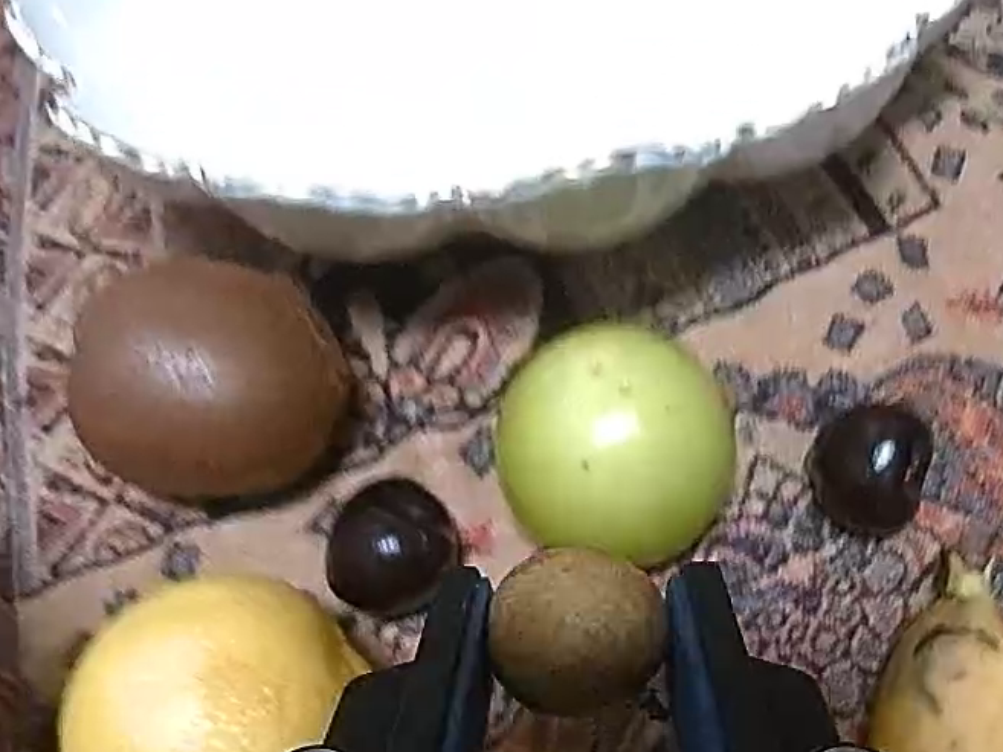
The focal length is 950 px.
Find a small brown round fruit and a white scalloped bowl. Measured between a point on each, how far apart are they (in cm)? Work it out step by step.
Small brown round fruit: at (574, 630), depth ≈ 11.0 cm
White scalloped bowl: at (258, 104), depth ≈ 26.7 cm
Gap across the image ≈ 14.3 cm
Depth gap = 26.7 - 11.0 = 15.7 cm
Straight-line distance = √(gap across the image² + depth gap²) = √(14.3² + 15.7²) = 21.2 cm
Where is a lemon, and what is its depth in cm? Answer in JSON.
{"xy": [205, 703], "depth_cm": 13.5}
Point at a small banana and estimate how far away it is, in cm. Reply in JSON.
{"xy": [948, 691], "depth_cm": 15.6}
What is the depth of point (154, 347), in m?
0.182
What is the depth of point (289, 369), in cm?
18.8
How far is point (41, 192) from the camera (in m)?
0.269
